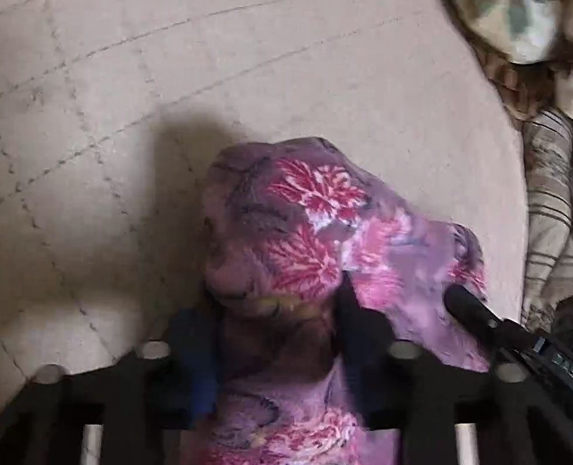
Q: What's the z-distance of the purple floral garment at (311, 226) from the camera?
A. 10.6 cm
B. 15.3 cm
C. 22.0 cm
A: A.
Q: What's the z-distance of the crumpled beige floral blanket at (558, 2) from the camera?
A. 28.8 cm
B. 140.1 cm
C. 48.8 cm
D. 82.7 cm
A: A.
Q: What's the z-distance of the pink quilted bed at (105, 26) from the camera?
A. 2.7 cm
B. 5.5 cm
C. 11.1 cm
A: C.
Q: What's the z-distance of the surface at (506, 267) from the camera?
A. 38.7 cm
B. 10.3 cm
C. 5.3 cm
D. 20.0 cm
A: A.
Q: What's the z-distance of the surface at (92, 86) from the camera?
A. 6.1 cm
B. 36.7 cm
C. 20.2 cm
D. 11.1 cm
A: D.
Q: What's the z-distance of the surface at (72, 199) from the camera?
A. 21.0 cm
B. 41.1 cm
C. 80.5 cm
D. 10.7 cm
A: D.
